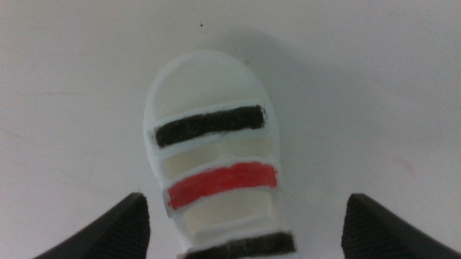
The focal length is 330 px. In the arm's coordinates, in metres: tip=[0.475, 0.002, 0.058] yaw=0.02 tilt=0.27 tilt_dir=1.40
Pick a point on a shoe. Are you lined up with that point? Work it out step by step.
Shoe: at (215, 169)
Going straight down, the gripper lands at: (246, 207)
Gap right in the image: about -0.013 m
Gap up in the image: about 0.015 m
Image right, in the arm's axes = (cos(yaw), sin(yaw)) = (cos(0.02), sin(0.02)) = (1.000, 0.020)
Image up, in the arm's axes = (-sin(yaw), cos(yaw)) = (-0.020, 1.000)
Move = gap right * image right + gap up * image up = -0.013 * (1.000, 0.020) + 0.015 * (-0.020, 1.000) = (-0.013, 0.015) m
New position = tip + move = (0.475, 0.002) + (-0.013, 0.015) = (0.462, 0.017) m
Distance to move = sqrt((-0.013)^2 + 0.015^2) = 0.01985 m
Lined up (within 0.02 m)? 0.01985 < 0.02, so yes
